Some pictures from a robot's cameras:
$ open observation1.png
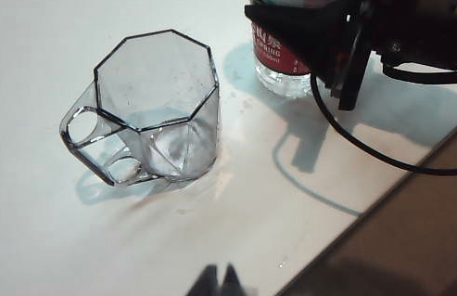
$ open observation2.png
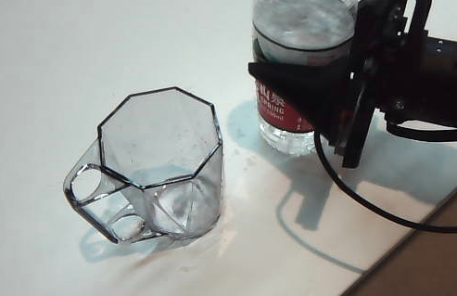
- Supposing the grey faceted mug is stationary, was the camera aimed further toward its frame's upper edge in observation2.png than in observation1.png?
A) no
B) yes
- B)
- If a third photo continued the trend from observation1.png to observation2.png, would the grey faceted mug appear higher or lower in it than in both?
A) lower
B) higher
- A)
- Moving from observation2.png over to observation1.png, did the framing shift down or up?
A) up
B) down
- B)
